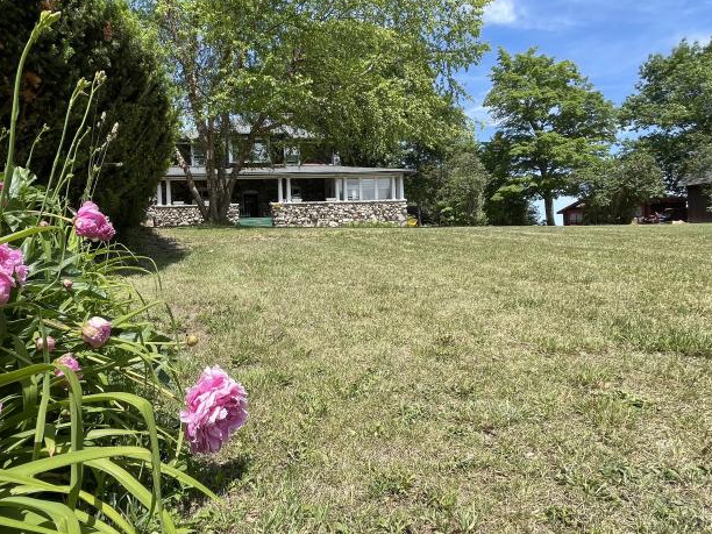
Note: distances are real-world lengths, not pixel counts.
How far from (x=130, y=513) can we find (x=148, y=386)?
0.48 metres

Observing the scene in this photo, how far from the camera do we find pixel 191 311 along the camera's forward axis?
339cm

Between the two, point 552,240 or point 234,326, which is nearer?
point 234,326

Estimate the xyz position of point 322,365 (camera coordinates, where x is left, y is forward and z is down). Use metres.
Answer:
(0.18, 2.52, 0.51)

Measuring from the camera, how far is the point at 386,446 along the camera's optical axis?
1818 mm

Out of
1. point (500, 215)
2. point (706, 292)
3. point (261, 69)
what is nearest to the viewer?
point (706, 292)

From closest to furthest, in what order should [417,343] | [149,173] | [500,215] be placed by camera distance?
[417,343]
[149,173]
[500,215]

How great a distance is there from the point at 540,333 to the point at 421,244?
14.9 feet

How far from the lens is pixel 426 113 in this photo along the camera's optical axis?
15289 mm

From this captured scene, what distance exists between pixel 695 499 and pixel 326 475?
3.60 ft

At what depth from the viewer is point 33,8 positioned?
3.57 meters

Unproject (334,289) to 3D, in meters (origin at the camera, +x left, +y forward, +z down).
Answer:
(0.21, 4.32, 0.19)

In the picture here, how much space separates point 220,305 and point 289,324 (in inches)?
27.2

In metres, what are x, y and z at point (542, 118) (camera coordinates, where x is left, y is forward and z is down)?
(-10.32, 29.79, -8.46)

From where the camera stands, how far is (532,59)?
29735mm

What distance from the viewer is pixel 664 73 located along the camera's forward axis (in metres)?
33.9

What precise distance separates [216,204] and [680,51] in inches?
1275

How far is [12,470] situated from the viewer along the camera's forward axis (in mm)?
794

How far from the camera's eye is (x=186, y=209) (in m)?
21.2

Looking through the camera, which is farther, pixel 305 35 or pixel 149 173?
pixel 305 35

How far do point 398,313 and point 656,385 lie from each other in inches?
61.1

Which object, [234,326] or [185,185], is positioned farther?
[185,185]

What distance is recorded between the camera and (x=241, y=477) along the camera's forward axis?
158 cm
